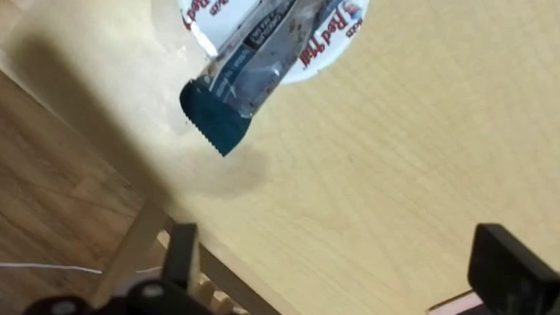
point-to-point distance the point at 175,290–the packet at 275,41:
16cm
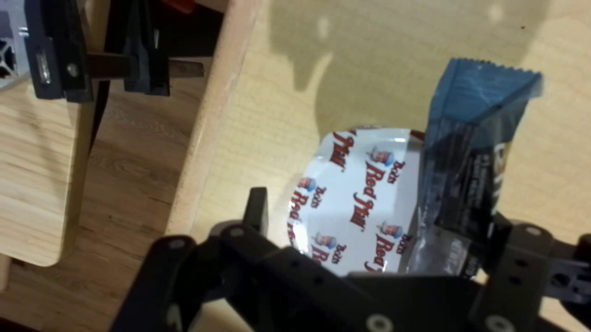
point-to-point distance the point at 97,84–the blue-grey packet at 464,152:
24cm
